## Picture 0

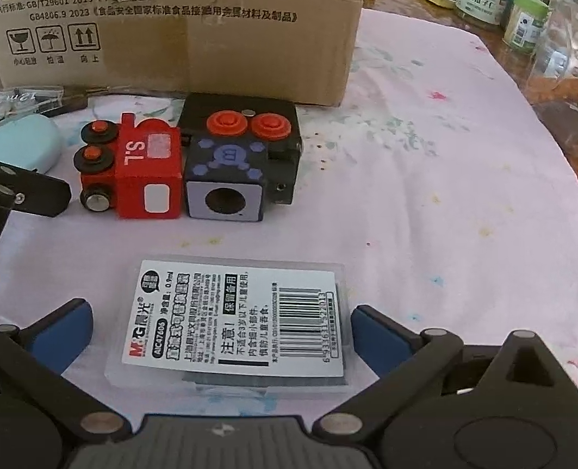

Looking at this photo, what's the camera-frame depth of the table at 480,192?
I'd say 23 centimetres.

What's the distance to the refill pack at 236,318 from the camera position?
Roughly 14 centimetres from the viewpoint.

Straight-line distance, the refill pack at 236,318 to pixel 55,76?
Just about 21 centimetres.

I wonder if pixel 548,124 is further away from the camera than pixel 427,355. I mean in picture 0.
yes

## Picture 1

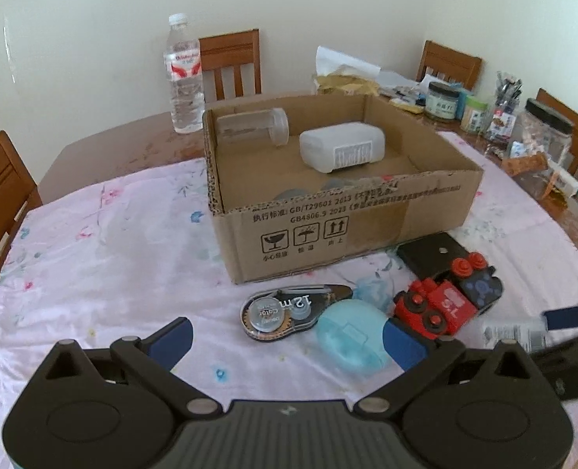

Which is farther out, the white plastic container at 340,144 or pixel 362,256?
My answer is the white plastic container at 340,144.

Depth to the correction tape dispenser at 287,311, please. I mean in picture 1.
It's about 21 centimetres away.

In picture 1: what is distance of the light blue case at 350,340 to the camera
Maybe 18 centimetres.

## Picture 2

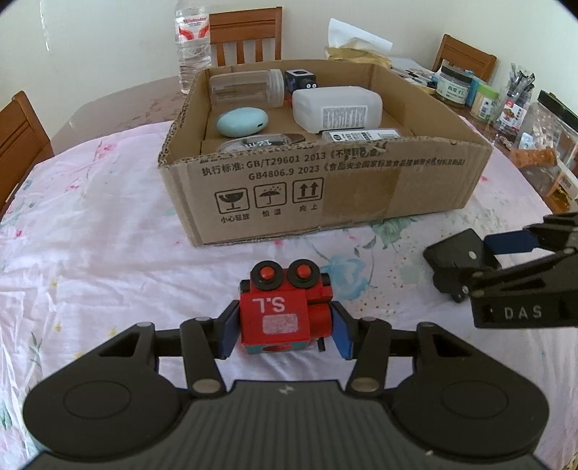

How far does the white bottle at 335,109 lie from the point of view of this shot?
The white bottle at 335,109 sits about 24 centimetres away.

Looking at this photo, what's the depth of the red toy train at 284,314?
Looks like 13 centimetres.

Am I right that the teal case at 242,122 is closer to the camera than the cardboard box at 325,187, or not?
no

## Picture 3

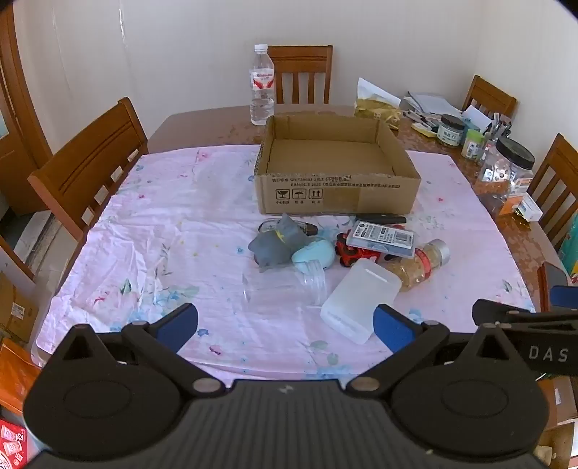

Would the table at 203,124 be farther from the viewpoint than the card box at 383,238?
yes

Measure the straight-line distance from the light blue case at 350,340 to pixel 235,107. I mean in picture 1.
Close to 33 centimetres.

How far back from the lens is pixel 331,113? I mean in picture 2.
24 centimetres, roughly.

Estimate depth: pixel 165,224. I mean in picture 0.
Estimated at 18 centimetres.

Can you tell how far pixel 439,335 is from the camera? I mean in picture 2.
Approximately 8 centimetres.

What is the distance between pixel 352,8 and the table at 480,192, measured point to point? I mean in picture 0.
Best guess: 13 centimetres.

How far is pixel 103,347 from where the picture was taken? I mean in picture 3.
The camera is 7 centimetres from pixel 103,347.

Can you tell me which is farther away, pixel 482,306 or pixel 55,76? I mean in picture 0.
It would be pixel 55,76.

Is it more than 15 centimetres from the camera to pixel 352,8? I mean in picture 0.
yes

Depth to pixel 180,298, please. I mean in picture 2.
Roughly 17 centimetres.

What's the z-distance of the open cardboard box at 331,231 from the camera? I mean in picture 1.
22 centimetres or so.

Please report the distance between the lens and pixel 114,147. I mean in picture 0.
Looks like 17 centimetres.

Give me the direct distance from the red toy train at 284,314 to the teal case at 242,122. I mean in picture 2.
Straight line: 20 centimetres.

